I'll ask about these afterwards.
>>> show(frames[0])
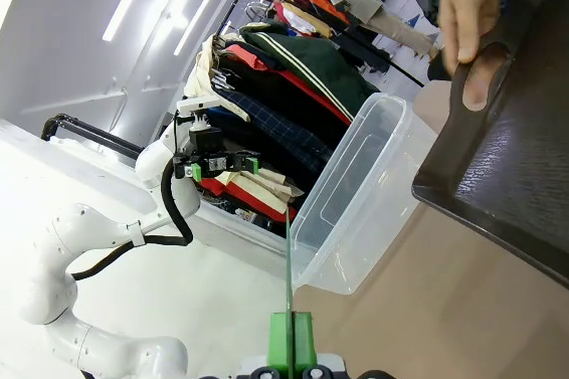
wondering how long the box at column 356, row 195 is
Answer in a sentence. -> From one end to the other, the box at column 356, row 195 is roughly 29.1 cm.
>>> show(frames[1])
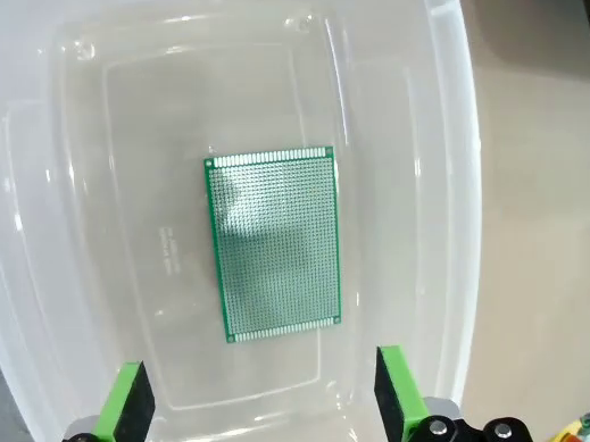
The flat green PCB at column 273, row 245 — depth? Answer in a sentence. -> Measured from the camera, the flat green PCB at column 273, row 245 is 25.7 cm away.
